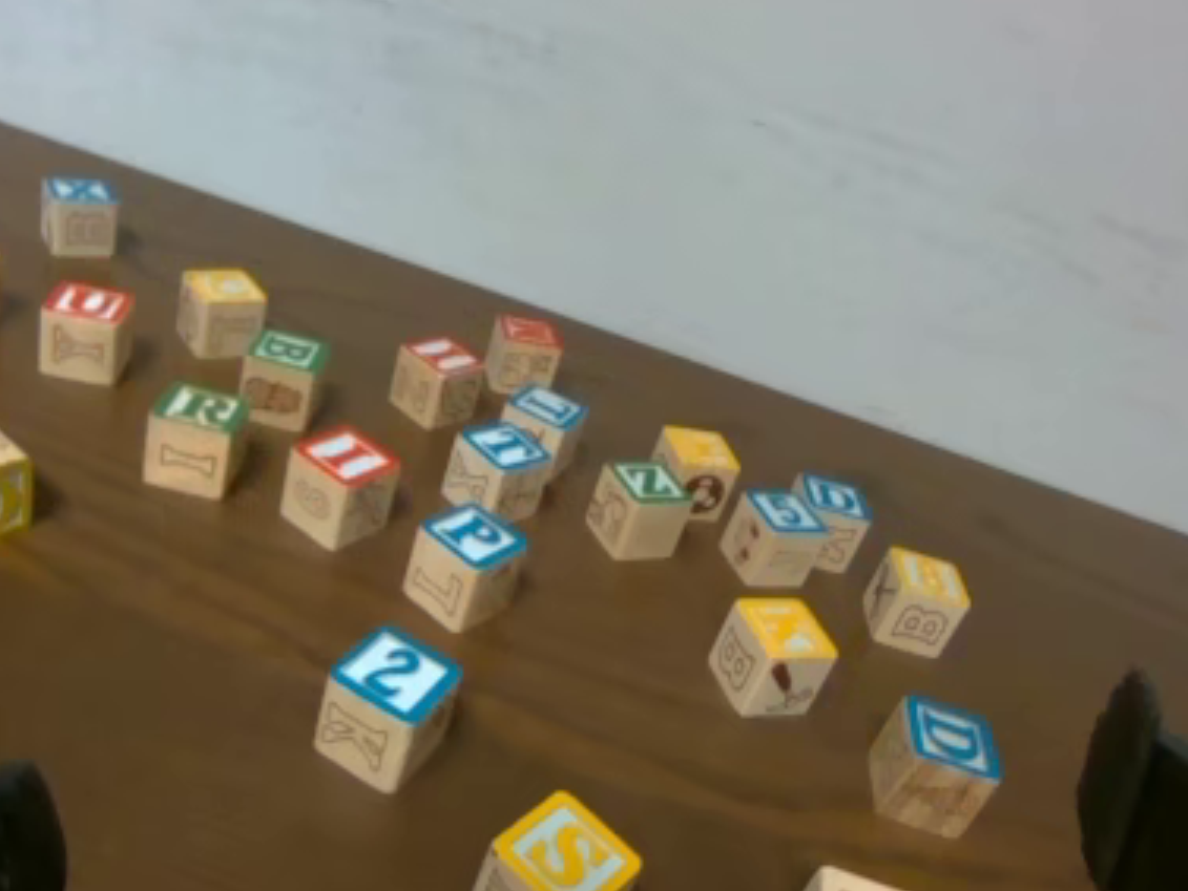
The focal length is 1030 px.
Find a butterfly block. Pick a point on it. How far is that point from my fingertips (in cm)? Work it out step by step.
Where the fingertips would meet: at (552, 839), depth ≈ 9.5 cm
Butterfly block: at (770, 653), depth ≈ 35.3 cm
Forward = object depth − fingertip depth = 35.3 − 9.5 = 25.8 cm
Right of the fingertips ≈ 7.5 cm
Down from the fingertips ≈ 3.0 cm
Straight-line distance = √(forward² + right² + down²) = √(25.8² + 7.5² + 3.0²) = 27.0 cm
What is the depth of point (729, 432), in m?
0.56
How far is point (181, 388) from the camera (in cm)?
38.0
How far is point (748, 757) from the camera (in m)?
0.35
